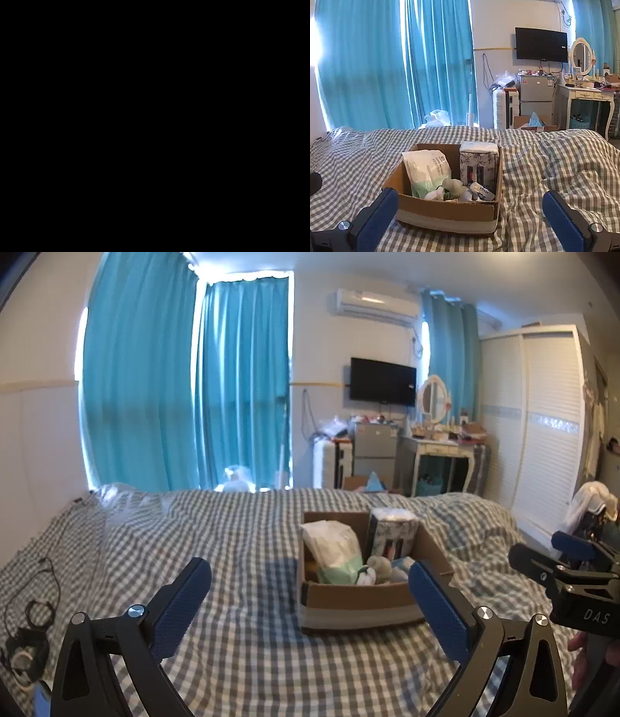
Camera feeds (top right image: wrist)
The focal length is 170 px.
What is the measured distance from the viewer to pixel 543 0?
5.601ft

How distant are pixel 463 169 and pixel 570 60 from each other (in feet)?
7.480

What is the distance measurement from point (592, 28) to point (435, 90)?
8.200 feet

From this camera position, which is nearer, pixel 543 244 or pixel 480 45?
pixel 543 244

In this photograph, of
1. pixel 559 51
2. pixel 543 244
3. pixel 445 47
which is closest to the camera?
pixel 543 244

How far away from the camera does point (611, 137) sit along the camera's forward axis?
1.769 m

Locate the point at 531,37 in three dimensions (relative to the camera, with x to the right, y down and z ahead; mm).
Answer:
(832, -1152, 1881)

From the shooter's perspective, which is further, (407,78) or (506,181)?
(407,78)

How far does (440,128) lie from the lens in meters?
0.723

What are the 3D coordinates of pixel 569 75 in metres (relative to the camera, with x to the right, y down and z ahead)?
(1.339, -0.678, 1.872)

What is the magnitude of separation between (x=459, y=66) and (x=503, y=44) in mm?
675

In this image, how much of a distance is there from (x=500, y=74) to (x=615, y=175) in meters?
2.045

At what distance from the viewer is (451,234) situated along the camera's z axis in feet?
0.982

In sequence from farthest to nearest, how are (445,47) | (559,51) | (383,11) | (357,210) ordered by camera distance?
(445,47) > (559,51) > (383,11) > (357,210)

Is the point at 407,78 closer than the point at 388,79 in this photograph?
No

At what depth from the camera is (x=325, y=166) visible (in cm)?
42.7

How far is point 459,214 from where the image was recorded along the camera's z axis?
0.863 feet

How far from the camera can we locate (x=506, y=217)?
31.8 cm

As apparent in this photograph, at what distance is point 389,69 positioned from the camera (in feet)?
5.917

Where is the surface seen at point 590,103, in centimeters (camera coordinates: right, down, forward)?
(176.4, -35.3, 195.0)

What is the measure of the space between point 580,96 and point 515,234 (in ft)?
6.564

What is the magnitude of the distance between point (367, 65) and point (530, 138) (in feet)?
5.195

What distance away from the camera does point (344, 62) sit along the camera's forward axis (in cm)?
112.4
